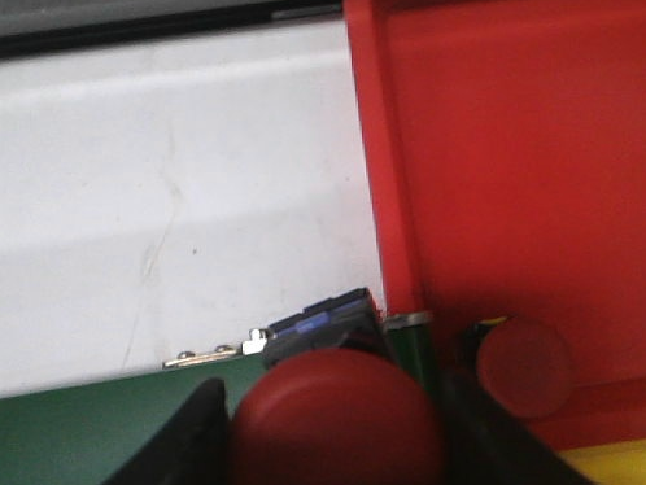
Please report the distance between the lens and point (138, 177). [mm] Return JSON.

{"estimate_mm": 346}

Can you see whether point (402, 309) or point (179, 149) is farther from the camera? Return JSON.

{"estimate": "point (179, 149)"}

Give me the depth of point (431, 81). [mm] Return JSON.

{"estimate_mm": 350}

I need the actual distance from point (431, 81) to point (448, 379), not the on-screen one. [mm] Return JSON.

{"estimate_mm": 269}

Verify: point (563, 214) has smaller depth from the camera than point (448, 379). Return JSON.

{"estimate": false}

Where along the depth axis is point (3, 254), counting from the camera? [mm] Return JSON.

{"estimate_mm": 339}

